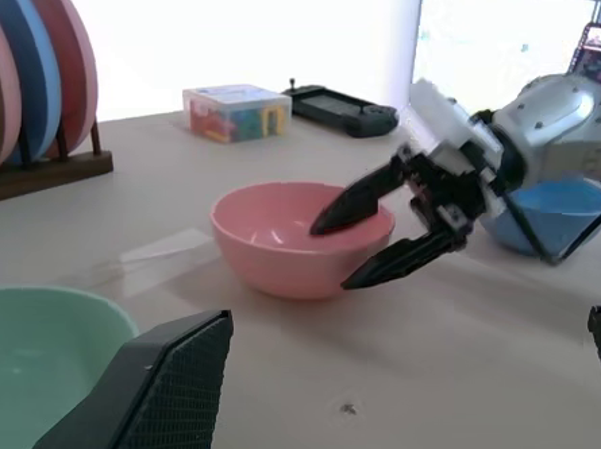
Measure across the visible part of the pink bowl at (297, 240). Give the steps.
Real size ≈ 11.3 cm
Opposite edges: (216, 240), (388, 240)
Apparent size = 388 − 216 = 172 px
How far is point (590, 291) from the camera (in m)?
0.426
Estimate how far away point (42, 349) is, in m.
0.268
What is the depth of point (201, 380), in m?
0.085
